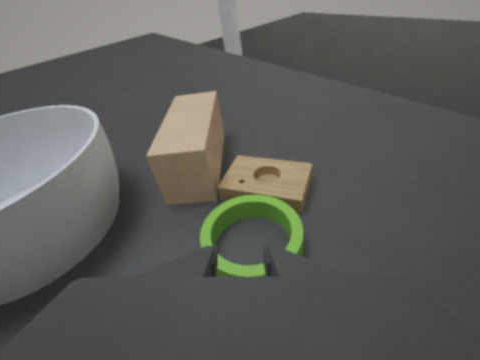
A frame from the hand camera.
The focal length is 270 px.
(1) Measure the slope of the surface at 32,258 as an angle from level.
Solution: 80°
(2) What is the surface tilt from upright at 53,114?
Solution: 1°
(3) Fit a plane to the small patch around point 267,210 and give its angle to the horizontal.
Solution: 90°
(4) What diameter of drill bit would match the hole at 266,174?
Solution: 3.2 centimeters
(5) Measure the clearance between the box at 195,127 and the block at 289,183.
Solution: 0.4 centimeters
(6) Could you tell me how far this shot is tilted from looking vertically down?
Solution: 51°
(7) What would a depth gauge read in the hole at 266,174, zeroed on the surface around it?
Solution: 1.3 centimeters
